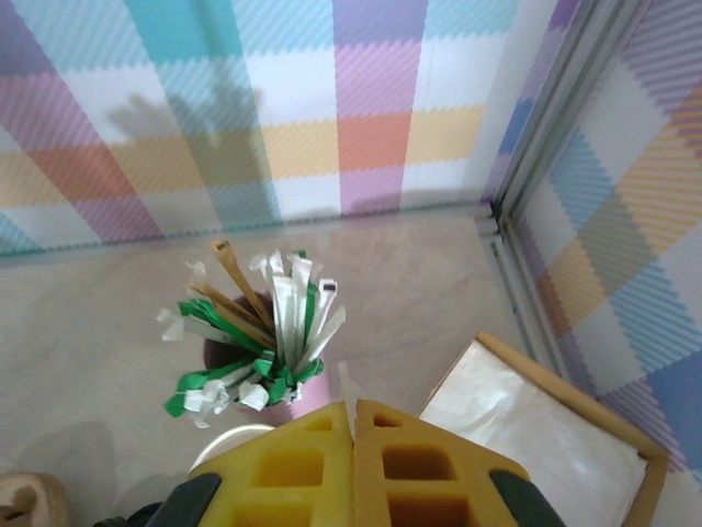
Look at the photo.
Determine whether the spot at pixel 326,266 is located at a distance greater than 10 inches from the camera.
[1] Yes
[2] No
[1]
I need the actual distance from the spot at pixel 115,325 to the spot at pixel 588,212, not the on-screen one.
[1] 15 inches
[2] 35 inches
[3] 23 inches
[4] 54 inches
[3]
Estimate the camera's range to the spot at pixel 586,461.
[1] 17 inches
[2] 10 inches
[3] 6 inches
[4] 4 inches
[1]
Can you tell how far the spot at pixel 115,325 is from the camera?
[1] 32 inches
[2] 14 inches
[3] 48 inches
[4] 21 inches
[4]
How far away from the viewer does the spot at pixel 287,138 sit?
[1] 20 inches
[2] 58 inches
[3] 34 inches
[1]
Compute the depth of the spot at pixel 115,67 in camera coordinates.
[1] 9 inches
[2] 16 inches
[2]
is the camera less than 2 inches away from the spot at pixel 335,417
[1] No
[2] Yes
[1]
